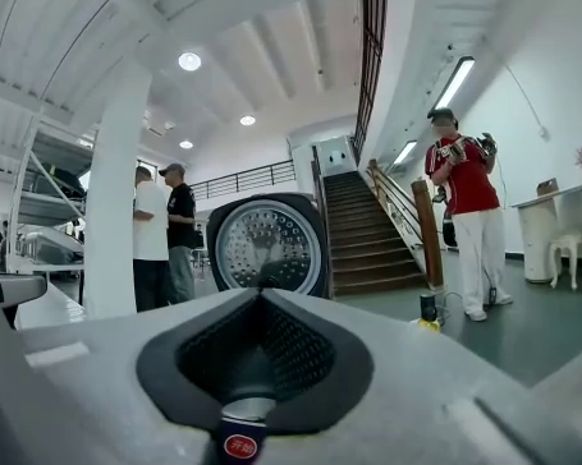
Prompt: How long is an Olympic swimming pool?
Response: An Olympic swimming pool is 50 metres long.

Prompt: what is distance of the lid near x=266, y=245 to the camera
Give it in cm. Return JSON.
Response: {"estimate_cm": 41}

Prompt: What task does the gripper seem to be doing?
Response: It seems to be working at what looks like a rice cooker with its lid open, though the exact step isn't clear.

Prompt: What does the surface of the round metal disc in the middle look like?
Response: It is shiny and covered with many small round dimples or holes.

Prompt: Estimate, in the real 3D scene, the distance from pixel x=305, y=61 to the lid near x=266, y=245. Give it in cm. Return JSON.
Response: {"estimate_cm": 564}

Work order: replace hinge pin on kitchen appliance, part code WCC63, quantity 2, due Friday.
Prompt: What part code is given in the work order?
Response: WCC63

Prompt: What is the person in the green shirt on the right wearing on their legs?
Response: The person on the right has a red shirt, not a green one, and is wearing white trousers.

